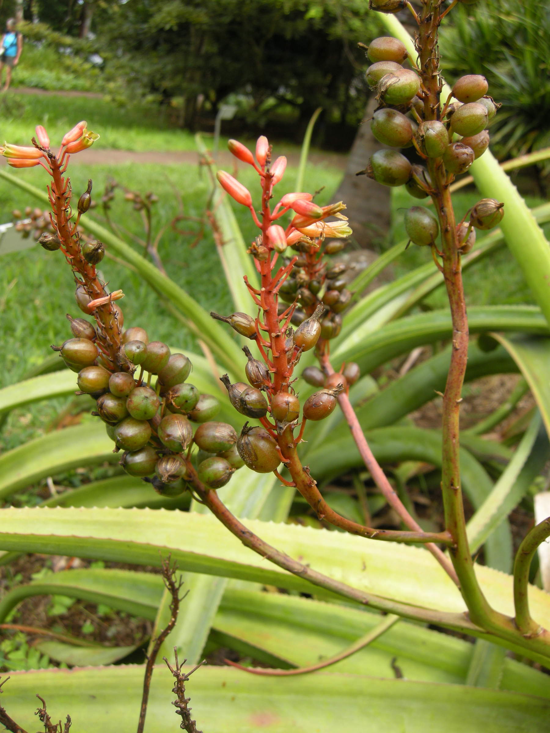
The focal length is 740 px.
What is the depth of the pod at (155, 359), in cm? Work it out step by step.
Opposite edges: (161, 342), (152, 374)
True size: about 2.1 cm
Apparent size = sqrt((161 - 152)^2 + (374 - 342)^2) = 33 px
Depth = focal length * true size / apparent size = 740 * 2.1 / 33 = 47.1 cm
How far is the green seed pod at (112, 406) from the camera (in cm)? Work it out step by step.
Opposite edges: (110, 392), (110, 424)
True size: about 1.9 cm
Apparent size = 424 - 392 = 32 px
Depth = focal length * true size / apparent size = 740 * 1.9 / 32 = 43.9 cm
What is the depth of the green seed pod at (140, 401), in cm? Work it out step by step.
Opposite edges: (126, 403), (159, 403)
True size: about 2.0 cm
Apparent size = 159 - 126 = 33 px
Depth = focal length * true size / apparent size = 740 * 2.0 / 33 = 44.8 cm
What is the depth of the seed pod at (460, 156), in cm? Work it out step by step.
Opposite edges: (458, 142), (458, 174)
True size: about 1.9 cm
Apparent size = 174 - 142 = 32 px
Depth = focal length * true size / apparent size = 740 * 1.9 / 32 = 43.9 cm
